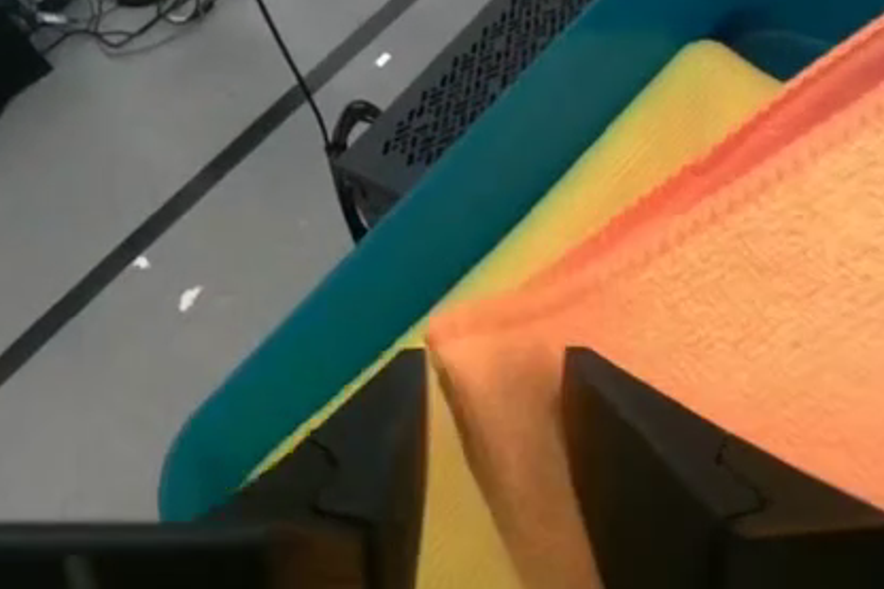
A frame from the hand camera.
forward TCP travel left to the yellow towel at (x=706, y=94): 123 mm
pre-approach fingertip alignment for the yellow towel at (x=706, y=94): right by 74 mm / up by 32 mm
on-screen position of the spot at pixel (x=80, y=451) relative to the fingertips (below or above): below
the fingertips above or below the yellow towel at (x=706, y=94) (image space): below
